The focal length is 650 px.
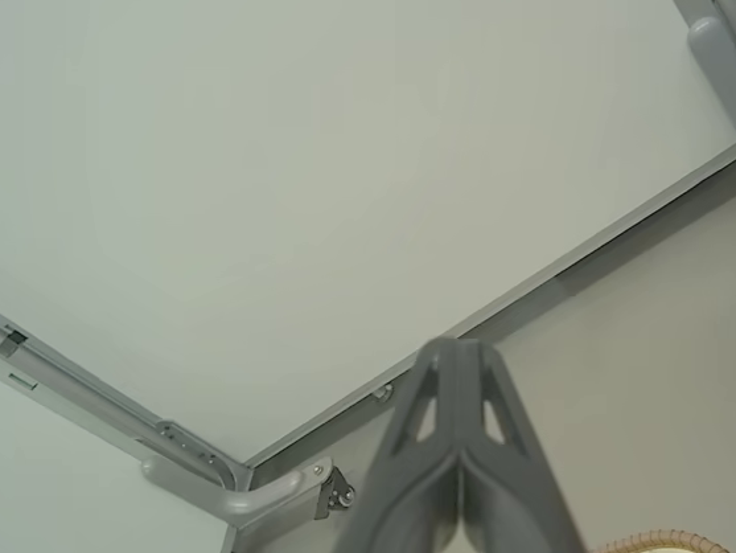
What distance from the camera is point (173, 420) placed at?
109.2 centimetres

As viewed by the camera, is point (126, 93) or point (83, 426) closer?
point (126, 93)

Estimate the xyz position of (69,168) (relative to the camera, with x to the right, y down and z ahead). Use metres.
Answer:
(-0.367, -0.132, 0.848)

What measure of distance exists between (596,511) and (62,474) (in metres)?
0.676

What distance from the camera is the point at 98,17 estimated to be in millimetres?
742

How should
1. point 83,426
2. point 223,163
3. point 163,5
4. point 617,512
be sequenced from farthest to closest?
1. point 83,426
2. point 223,163
3. point 163,5
4. point 617,512

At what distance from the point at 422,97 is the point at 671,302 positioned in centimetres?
38.7

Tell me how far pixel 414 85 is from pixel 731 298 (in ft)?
1.422

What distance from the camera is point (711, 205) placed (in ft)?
2.673

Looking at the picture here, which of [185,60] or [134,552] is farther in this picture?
[134,552]

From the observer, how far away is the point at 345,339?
0.968 metres

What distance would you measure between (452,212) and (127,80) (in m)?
0.410

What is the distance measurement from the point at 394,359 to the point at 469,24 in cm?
48.9

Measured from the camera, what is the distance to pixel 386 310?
0.930 meters

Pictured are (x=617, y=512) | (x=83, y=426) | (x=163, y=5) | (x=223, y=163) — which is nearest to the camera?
(x=617, y=512)

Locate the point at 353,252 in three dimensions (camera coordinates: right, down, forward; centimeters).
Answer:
(-1.8, -3.1, 88.1)

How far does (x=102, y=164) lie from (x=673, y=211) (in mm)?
748

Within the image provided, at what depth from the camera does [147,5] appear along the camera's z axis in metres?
0.731

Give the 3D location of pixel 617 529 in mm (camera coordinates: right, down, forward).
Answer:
(249, 253, 615)

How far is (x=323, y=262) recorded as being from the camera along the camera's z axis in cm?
89.5

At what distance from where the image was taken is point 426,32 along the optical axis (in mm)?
716

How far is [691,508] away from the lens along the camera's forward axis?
573 mm

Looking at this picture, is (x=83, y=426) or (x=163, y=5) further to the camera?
(x=83, y=426)
